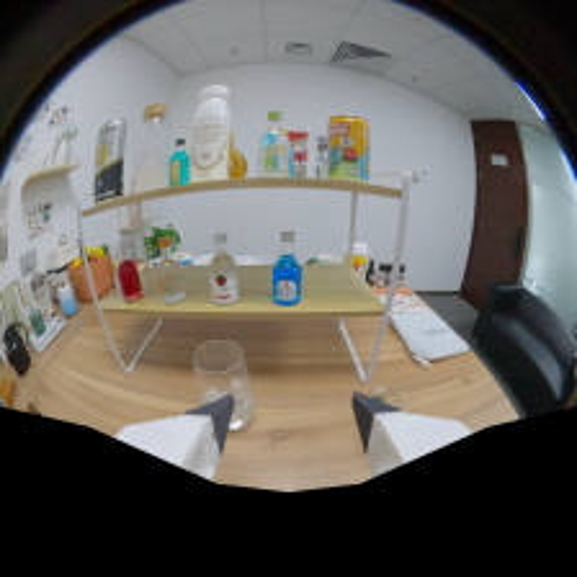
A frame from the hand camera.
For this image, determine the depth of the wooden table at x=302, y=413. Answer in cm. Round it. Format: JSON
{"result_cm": 32}
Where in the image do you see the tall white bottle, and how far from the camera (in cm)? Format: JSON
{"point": [212, 130], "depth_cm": 21}
